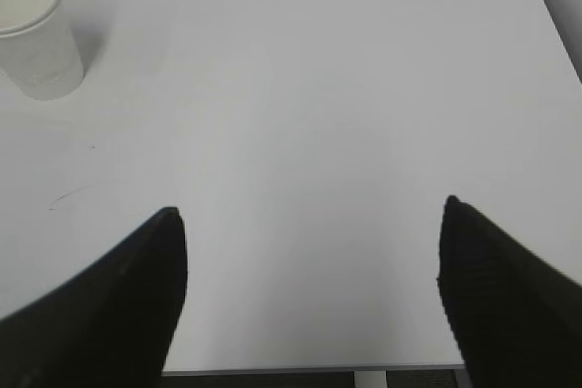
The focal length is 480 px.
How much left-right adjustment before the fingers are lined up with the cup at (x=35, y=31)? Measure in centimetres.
Best guess: 19.6 cm to the left.
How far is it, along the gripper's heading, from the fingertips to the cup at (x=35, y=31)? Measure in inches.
10.2 in or so.
